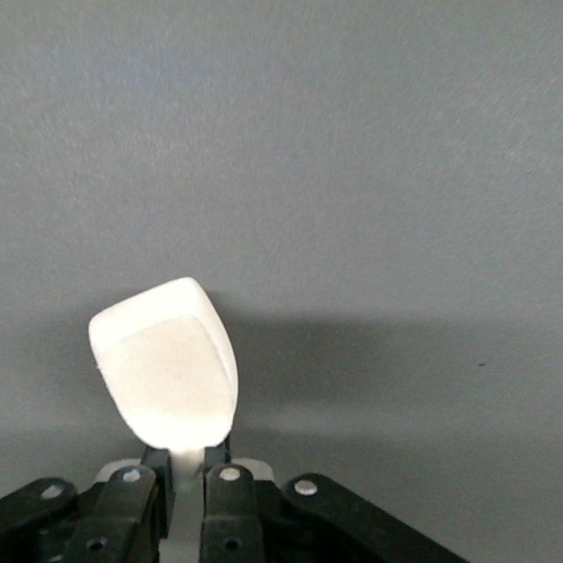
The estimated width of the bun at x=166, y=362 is 3.8 cm.
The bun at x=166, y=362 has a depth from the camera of 13.6 cm.
